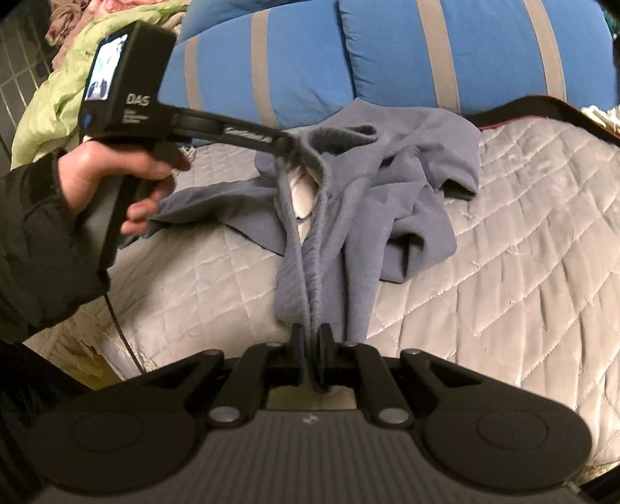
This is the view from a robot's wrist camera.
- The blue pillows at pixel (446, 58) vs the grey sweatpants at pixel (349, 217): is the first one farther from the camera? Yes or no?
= Yes
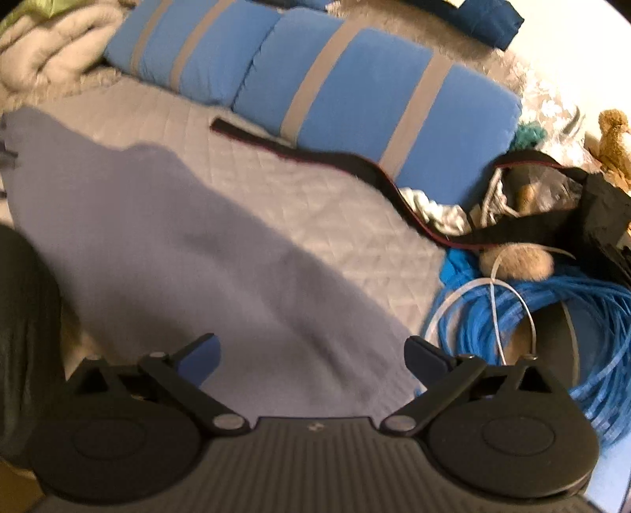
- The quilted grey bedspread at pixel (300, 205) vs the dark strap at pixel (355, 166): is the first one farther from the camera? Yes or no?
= No
